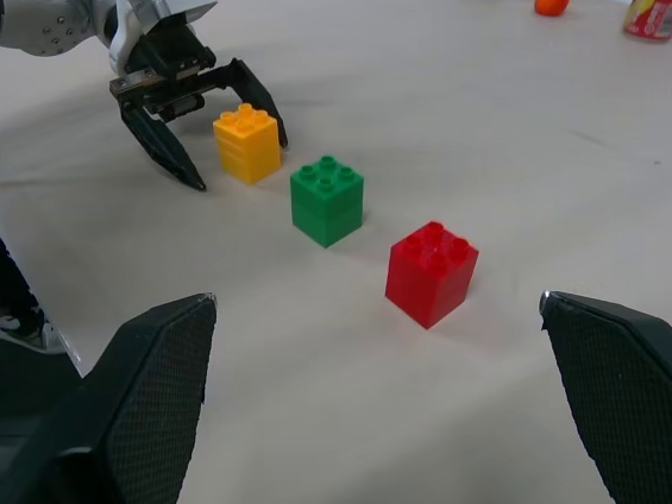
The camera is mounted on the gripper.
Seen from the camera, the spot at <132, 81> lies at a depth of 11.9 inches.
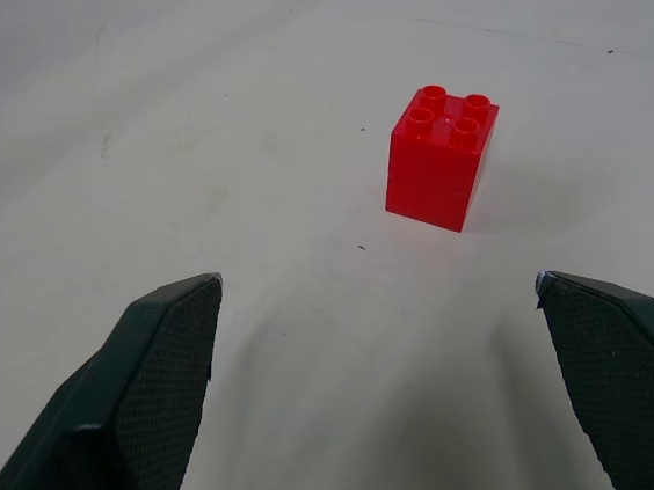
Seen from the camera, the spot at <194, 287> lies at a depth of 3.4 inches.
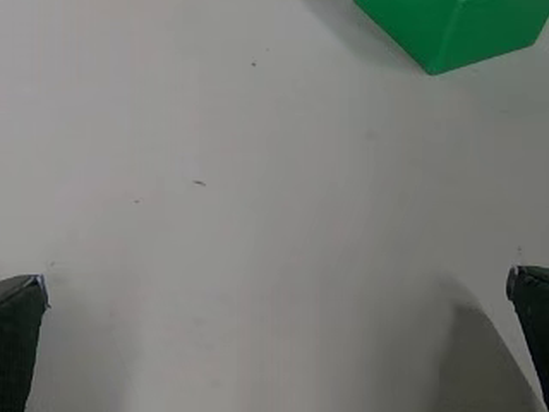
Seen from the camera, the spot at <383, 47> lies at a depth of 6.2 inches.
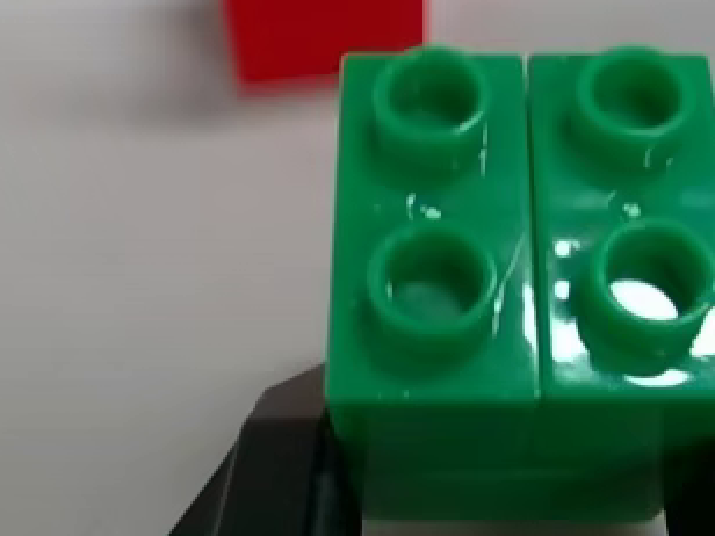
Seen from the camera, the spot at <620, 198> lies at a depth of 3.1 inches.
